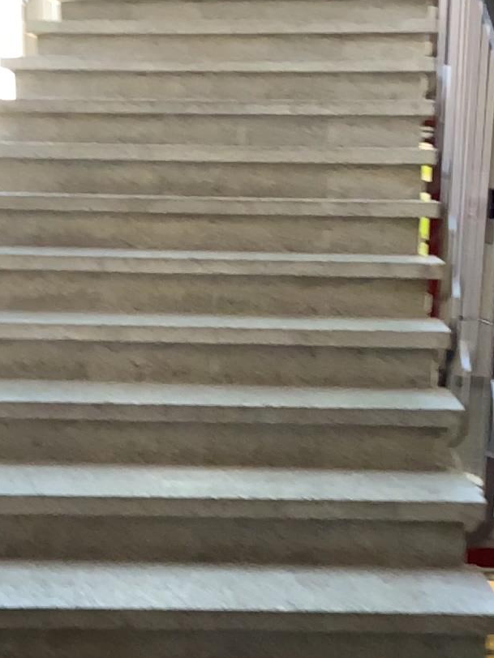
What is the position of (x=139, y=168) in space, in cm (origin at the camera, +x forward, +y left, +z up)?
(436, 35, 53)

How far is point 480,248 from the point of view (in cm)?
366

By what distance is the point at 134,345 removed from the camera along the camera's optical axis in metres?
3.53

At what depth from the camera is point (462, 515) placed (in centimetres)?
297

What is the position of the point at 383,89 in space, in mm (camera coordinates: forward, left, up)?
(4702, -486, 849)

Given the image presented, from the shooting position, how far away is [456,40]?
378cm

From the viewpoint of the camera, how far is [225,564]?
279 centimetres

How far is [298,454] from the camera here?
3145 mm

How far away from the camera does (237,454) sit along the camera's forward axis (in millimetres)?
3140

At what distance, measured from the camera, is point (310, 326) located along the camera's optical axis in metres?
3.56

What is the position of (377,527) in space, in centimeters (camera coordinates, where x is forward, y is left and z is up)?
(292, -30, -45)

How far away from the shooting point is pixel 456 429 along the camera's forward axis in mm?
3235

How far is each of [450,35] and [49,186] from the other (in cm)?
138
